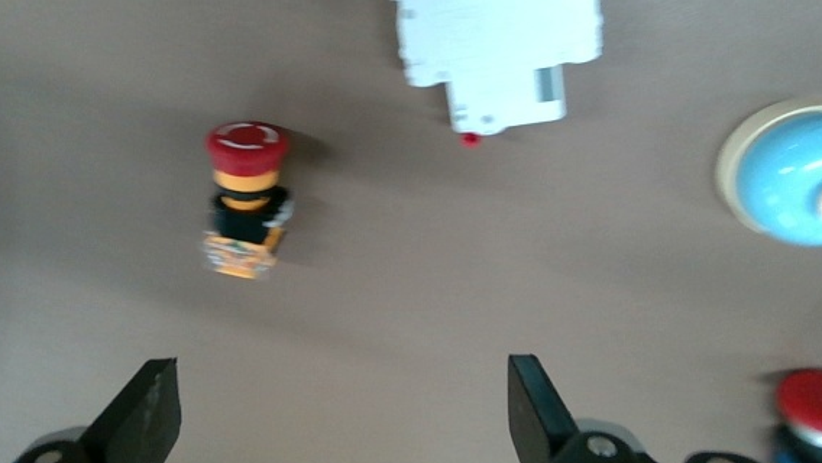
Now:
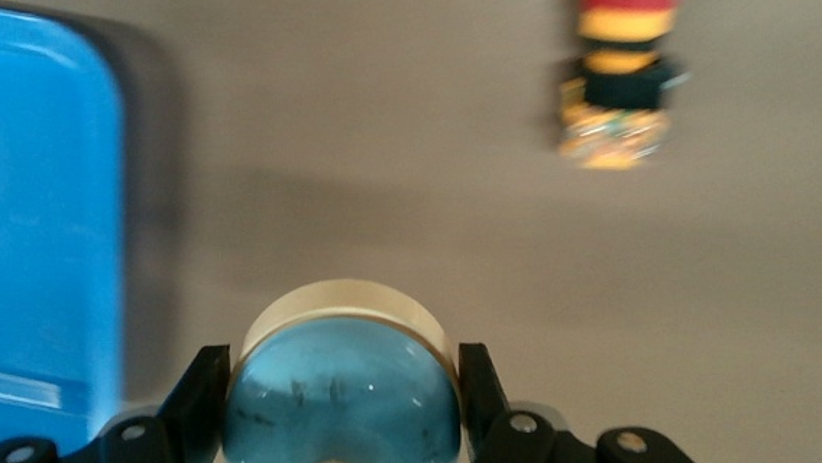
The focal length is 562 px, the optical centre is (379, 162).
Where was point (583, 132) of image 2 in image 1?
[214, 249]
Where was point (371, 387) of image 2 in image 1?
out of view
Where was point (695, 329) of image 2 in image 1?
[344, 397]
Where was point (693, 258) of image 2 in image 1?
[338, 345]
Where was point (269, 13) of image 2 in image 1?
[13, 112]
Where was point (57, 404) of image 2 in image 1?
out of view
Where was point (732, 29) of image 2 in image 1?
[353, 184]
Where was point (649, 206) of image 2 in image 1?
[301, 301]
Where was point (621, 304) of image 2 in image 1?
[287, 369]
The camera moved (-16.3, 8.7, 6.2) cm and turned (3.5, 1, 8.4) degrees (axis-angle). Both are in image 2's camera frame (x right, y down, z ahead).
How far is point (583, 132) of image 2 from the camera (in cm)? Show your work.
Same point in image 1: (214, 249)
Lens distortion: small
With the camera's turn undone = (214, 249) rotated by (-3.5, -1, -8.4) degrees = (218, 309)
Parallax in x = 218 − 583 = -365 px
Pixels from centre = 218 − 379 = -161 px
Depth = (focal length × move right − pixels from centre × move ahead) ÷ parallax = (562 × (-16.3) − (-161) × 6.2) ÷ (-365) = (-9160.6 − (-998.2)) ÷ (-365) = -8162.4 ÷ (-365) = 22.4 cm
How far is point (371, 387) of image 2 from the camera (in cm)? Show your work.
Same point in image 1: out of view, so can't triangulate
Depth ≈ 12.3 cm
